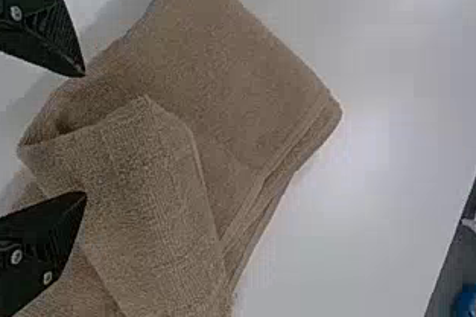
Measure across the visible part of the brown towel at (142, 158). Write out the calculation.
Real span ≈ 18.6 cm
Edges: (47, 102), (262, 229)
Apparent span = √((262 − 47)² + (229 − 102)²) = 250 px
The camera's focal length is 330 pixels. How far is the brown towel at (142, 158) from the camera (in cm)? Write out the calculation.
Distance = focal length × real span ÷ apparent span = 330 × 18.6 ÷ 250 = 24.6 cm
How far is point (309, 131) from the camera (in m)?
0.273
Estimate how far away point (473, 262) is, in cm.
160.3
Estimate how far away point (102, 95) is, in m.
0.227
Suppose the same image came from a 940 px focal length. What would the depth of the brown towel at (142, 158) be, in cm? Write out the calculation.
Distance = focal length × real span ÷ apparent span = 940 × 18.6 ÷ 250 = 69.9 cm
